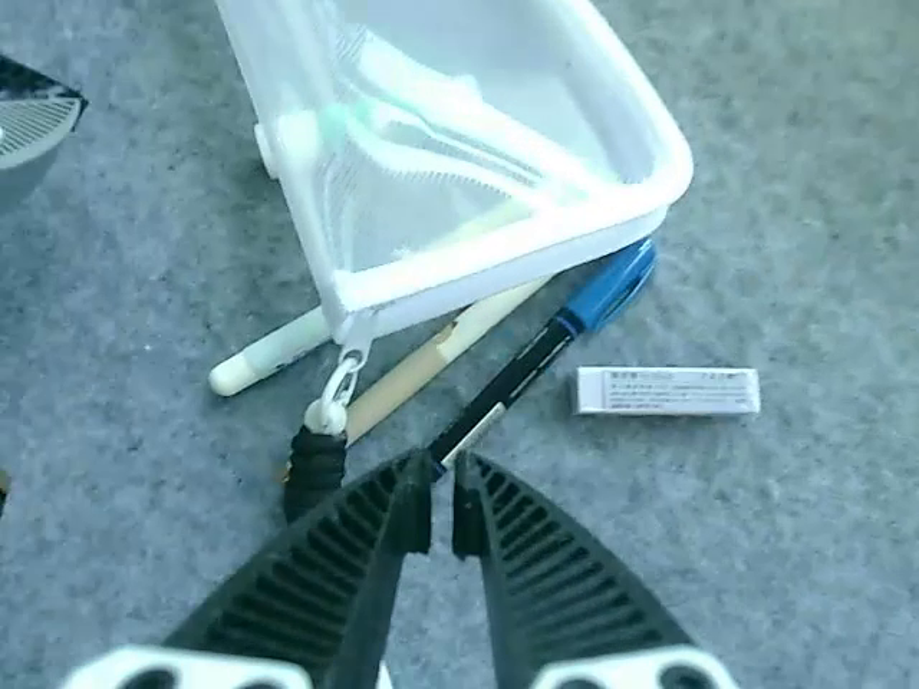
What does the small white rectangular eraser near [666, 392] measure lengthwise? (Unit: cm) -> 6 centimetres
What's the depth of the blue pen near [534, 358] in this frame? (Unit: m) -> 0.22 metres
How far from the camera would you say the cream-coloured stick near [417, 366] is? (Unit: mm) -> 215 millimetres
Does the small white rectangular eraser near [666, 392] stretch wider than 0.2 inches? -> yes
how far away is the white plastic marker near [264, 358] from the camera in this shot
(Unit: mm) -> 213 millimetres
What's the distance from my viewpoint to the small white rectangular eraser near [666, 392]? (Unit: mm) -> 209 millimetres
